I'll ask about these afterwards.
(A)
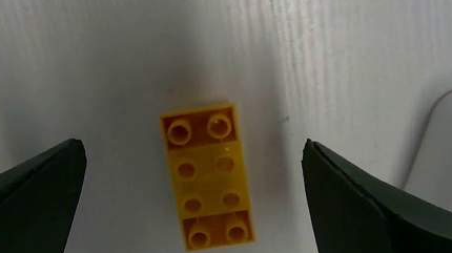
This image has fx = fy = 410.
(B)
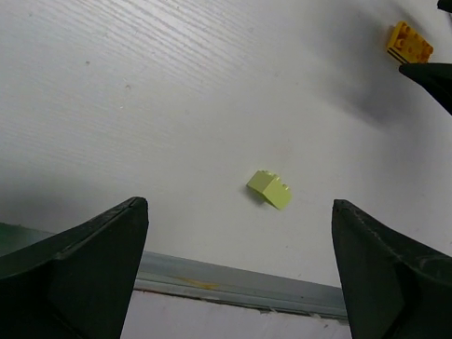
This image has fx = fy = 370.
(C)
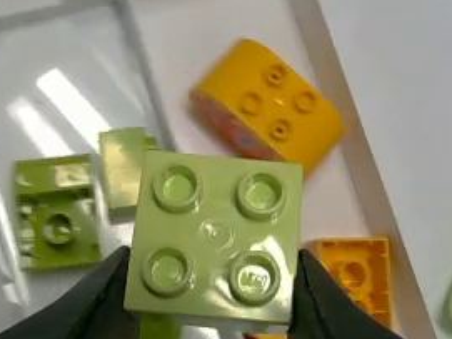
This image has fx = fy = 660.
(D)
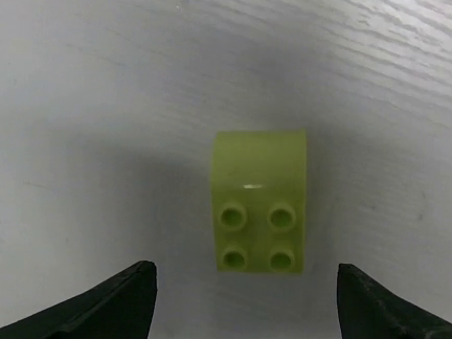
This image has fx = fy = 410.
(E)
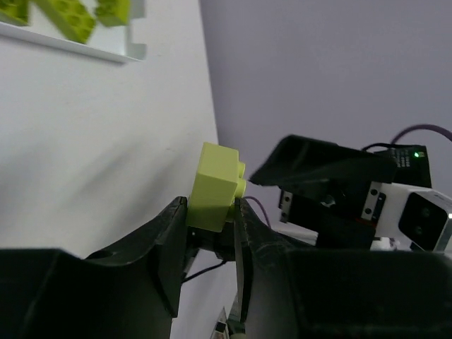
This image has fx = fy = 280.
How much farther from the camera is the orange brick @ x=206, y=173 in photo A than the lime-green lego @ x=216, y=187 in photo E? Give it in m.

0.044 m

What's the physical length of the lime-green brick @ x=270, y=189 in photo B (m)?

0.046 m

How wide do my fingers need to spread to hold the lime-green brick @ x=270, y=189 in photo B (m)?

0.026 m

